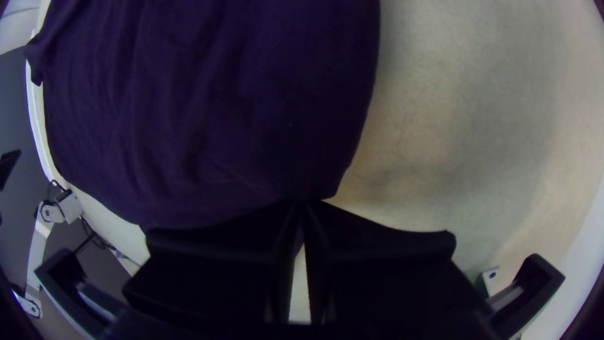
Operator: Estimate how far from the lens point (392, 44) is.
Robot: That's 80 mm.
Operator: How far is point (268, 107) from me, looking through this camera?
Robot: I'd say 93 mm.
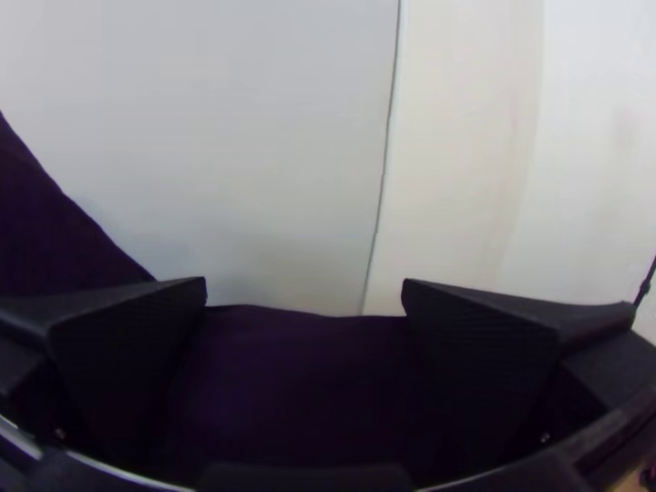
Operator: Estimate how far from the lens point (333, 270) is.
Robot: That's 566 mm.
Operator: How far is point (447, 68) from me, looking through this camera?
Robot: I'd say 449 mm.
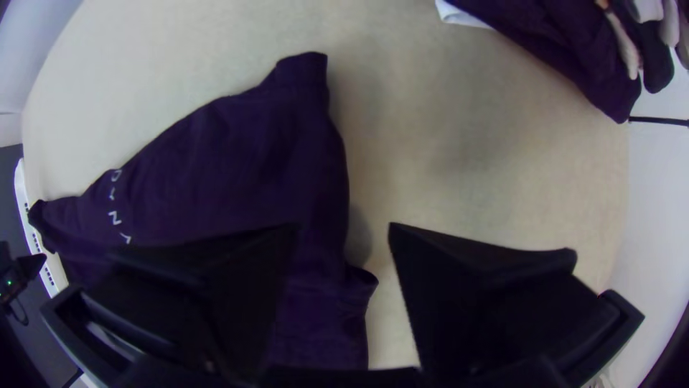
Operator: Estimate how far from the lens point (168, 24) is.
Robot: That's 143 mm.
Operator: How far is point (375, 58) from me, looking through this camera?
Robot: I'd say 141 mm.
